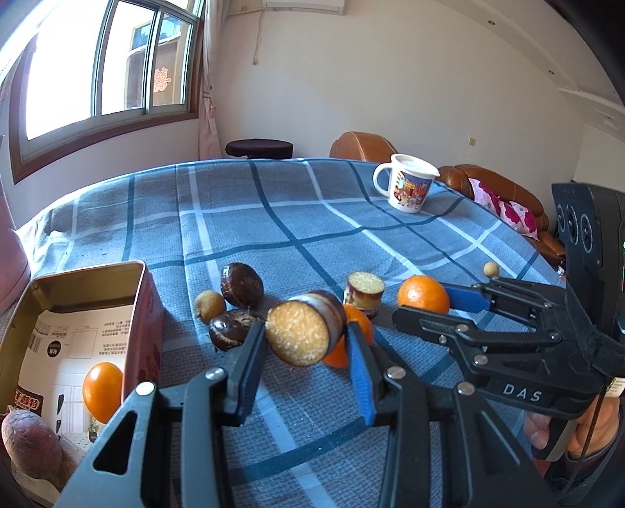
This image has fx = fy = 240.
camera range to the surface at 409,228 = 14.9 in.
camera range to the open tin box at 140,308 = 5.0 in.
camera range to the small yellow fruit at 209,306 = 6.6 in.
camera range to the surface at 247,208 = 13.4 in.
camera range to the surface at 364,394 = 3.0 in.
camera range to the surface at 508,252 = 12.3 in.
